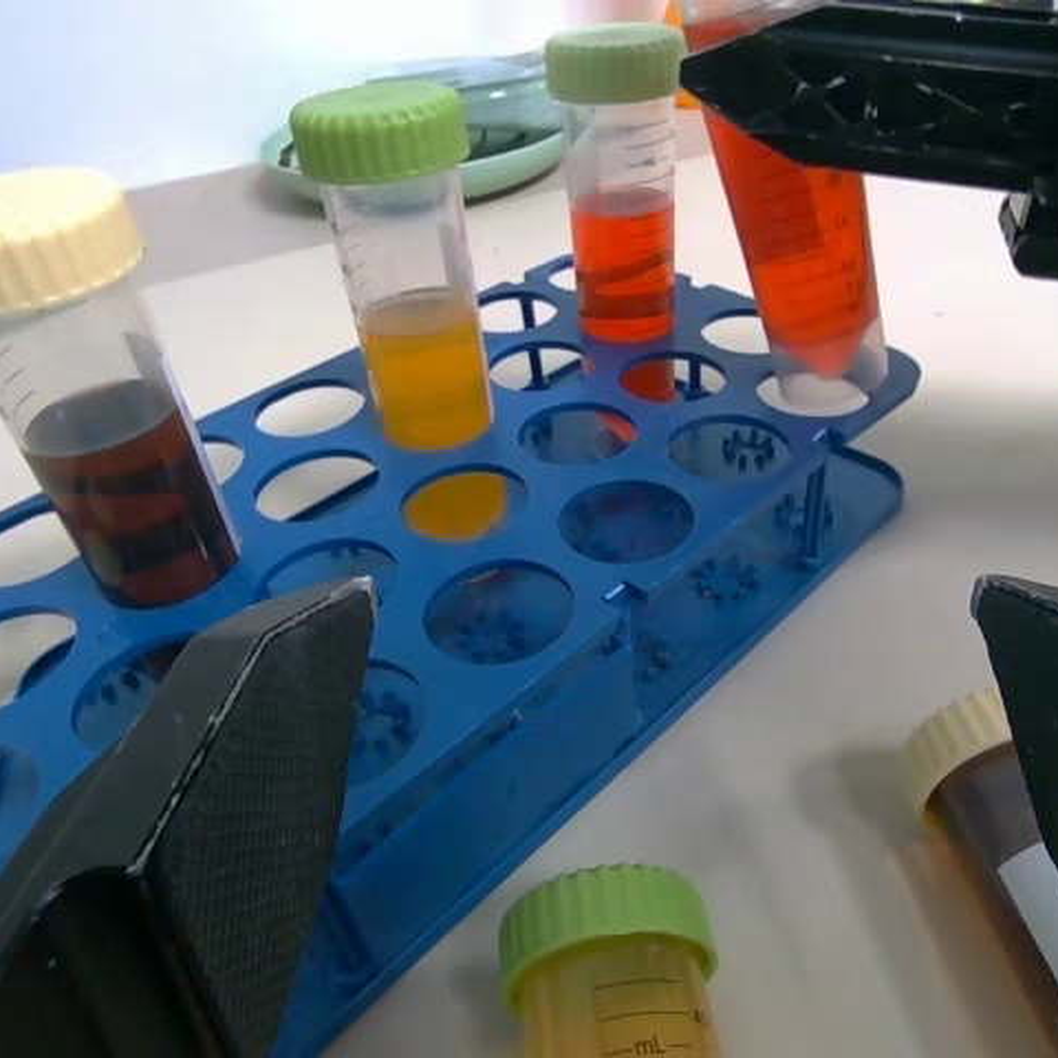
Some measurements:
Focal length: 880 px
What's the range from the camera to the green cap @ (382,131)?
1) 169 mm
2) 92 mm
1
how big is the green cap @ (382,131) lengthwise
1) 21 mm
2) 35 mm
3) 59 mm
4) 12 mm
2
